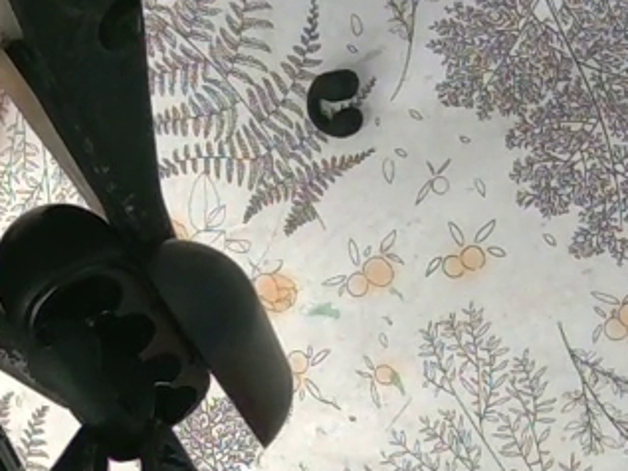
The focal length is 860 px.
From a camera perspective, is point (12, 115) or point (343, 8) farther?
point (12, 115)

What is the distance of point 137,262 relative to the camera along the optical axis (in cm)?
14.4

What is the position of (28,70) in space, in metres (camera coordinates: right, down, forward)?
(-0.039, -0.023, 0.115)

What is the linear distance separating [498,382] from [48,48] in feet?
0.936

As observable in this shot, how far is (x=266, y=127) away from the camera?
37.4 centimetres

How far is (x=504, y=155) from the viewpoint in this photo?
358mm

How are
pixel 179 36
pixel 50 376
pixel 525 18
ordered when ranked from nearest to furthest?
1. pixel 50 376
2. pixel 525 18
3. pixel 179 36

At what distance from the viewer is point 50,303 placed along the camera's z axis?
136 mm

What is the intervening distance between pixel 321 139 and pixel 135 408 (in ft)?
0.760

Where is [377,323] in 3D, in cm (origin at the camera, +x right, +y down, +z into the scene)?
(2.5, 3.7, 36.7)

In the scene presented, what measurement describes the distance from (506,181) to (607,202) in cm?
3.6

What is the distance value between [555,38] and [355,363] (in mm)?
145

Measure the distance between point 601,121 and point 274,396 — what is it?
23.0cm

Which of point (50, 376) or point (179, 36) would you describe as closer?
point (50, 376)

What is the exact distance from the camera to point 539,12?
0.356 meters

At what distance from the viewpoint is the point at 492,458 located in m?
0.360

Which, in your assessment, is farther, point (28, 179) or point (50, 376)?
point (28, 179)

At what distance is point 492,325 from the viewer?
36.0cm

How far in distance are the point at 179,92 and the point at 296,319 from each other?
0.367ft

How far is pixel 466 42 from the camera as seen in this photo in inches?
14.18

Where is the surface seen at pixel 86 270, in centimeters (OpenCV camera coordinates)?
(-3.7, 0.5, 13.6)

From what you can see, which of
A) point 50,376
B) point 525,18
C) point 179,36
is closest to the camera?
point 50,376

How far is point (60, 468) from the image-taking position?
11.0 cm
